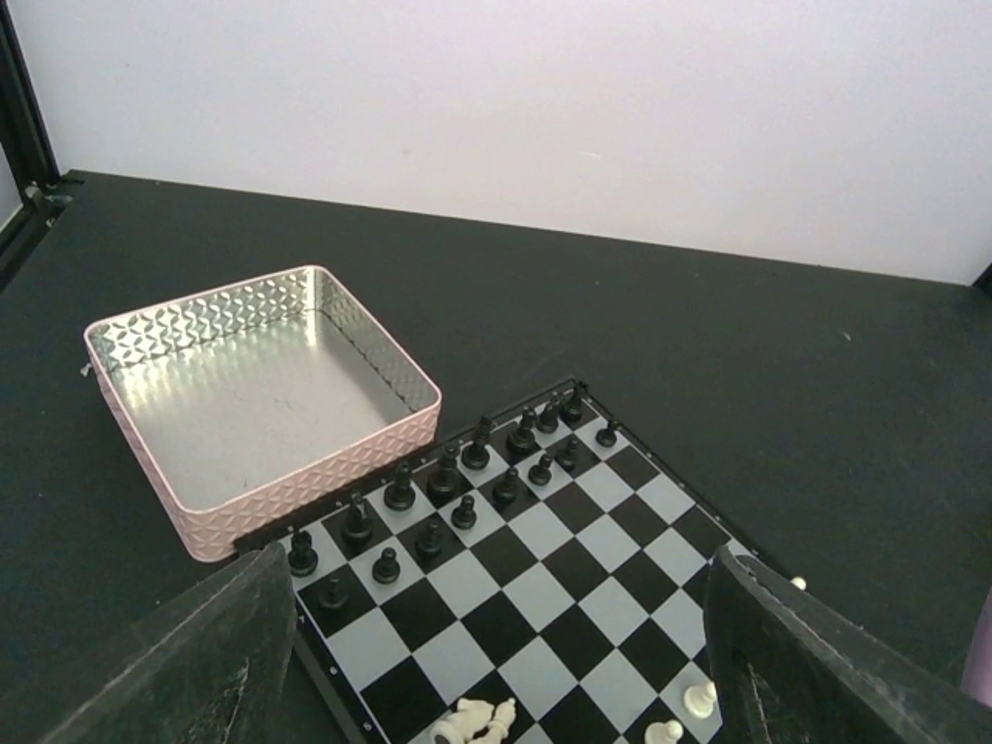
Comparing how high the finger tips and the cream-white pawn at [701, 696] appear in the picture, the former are higher.
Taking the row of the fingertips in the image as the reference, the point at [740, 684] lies below it.
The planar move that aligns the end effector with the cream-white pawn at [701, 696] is 106 millimeters right and 221 millimeters down.
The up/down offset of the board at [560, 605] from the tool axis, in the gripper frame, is 200 millimeters down.
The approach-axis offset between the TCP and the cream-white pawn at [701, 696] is 146 millimeters.
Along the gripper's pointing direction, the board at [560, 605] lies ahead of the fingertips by 188 millimeters.
